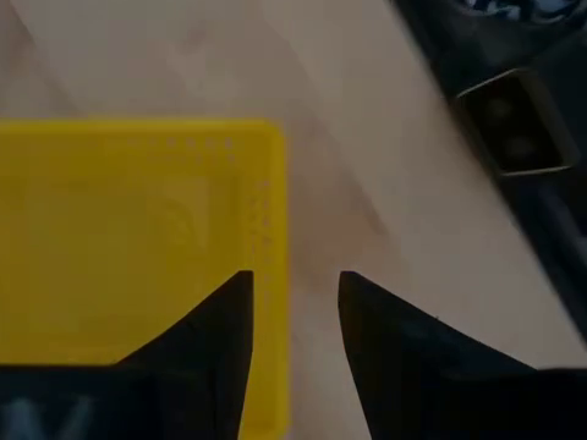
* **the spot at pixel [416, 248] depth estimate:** 198 mm
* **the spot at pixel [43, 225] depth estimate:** 174 mm
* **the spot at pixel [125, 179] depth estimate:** 175 mm
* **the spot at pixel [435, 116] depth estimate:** 194 mm
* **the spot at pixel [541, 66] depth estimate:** 143 mm
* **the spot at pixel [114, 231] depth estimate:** 178 mm
